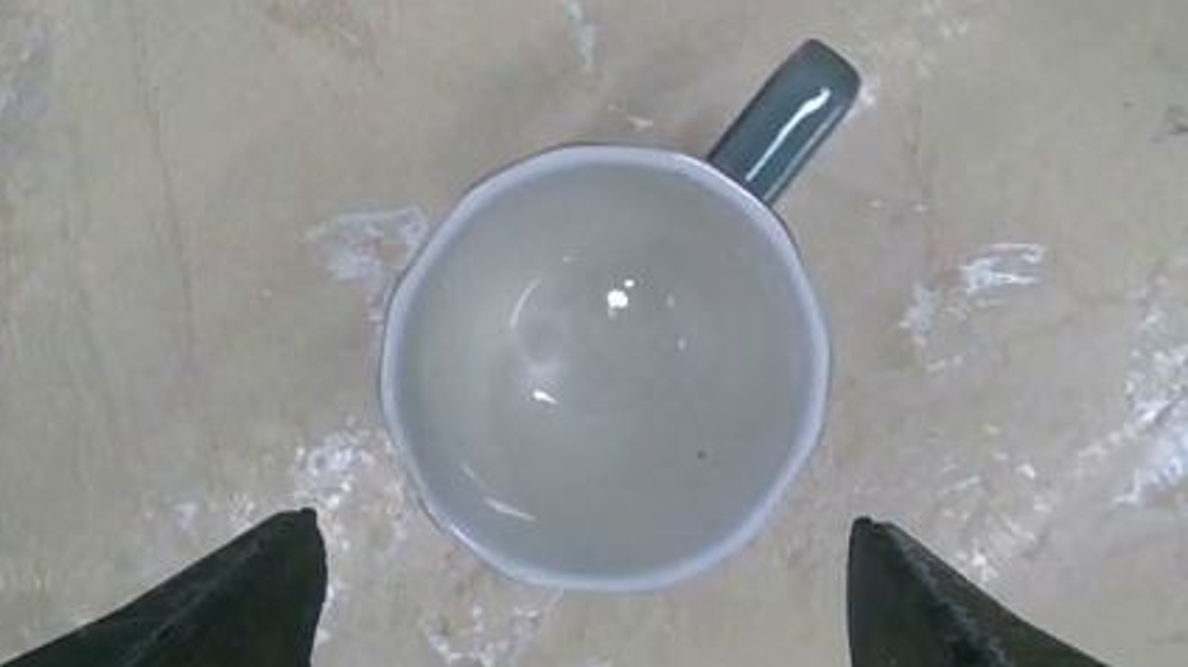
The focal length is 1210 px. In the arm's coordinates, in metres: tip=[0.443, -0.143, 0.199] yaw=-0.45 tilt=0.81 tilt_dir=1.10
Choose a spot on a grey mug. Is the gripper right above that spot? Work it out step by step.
Grey mug: pixel (606, 362)
Spot straight below the gripper: (593, 438)
Error right in the image ≈ 0.002 m
Error up in the image ≈ 0.016 m
Image right, in the arm's axes = (cos(yaw), sin(yaw)) = (cos(-0.45), sin(-0.45)) = (0.900, -0.435)
Image up, in the arm's axes = (-sin(yaw), cos(yaw)) = (0.435, 0.900)
Move = error right × image right + error up × image up = 0.002 × (0.900, -0.435) + 0.016 × (0.435, 0.900) = (0.009, 0.014) m
Goal = tip + move = (0.443, -0.143) + (0.009, 0.014) = (0.452, -0.129) m
Distance to move = √(0.009² + 0.014²) = 0.017 m
Lined up (within 0.02 m)? 0.017 < 0.02, so yes
